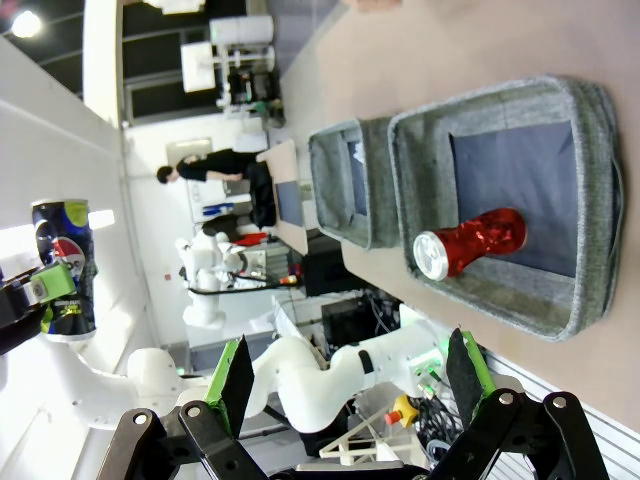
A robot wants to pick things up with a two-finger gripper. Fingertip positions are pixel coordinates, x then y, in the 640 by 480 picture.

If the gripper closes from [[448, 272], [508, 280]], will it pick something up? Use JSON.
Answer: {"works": false, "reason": "finger_hits_object"}

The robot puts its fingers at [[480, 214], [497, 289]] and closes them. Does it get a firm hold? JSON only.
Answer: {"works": false, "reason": "misses"}

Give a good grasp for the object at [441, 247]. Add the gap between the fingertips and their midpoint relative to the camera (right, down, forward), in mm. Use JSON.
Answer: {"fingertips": [[445, 217], [460, 283]], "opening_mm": 70, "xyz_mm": [138, 2, 357]}

